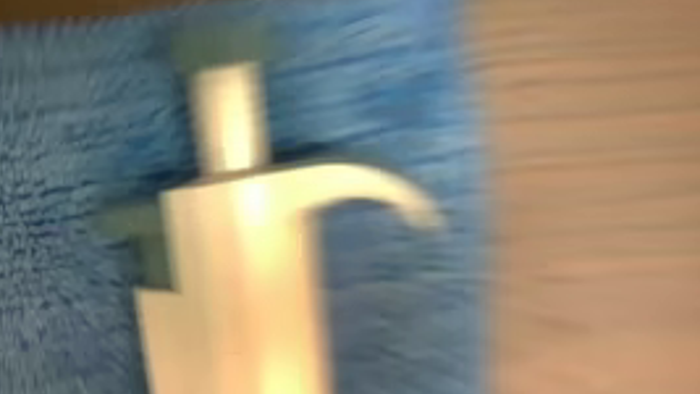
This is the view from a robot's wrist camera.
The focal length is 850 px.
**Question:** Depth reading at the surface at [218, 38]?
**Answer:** 17 centimetres

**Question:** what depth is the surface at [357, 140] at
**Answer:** 17 centimetres

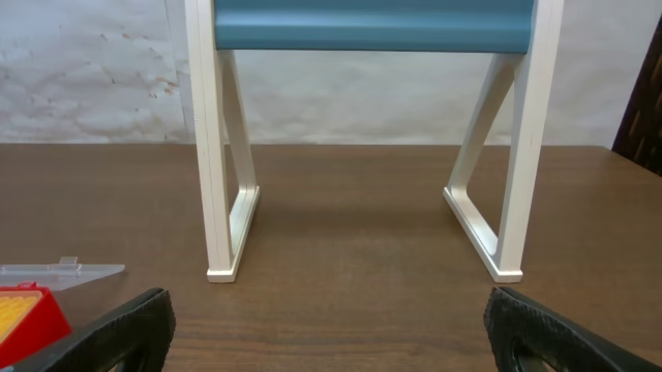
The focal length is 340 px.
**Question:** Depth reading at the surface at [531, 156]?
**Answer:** 30 centimetres

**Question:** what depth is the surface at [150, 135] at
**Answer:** 63 centimetres

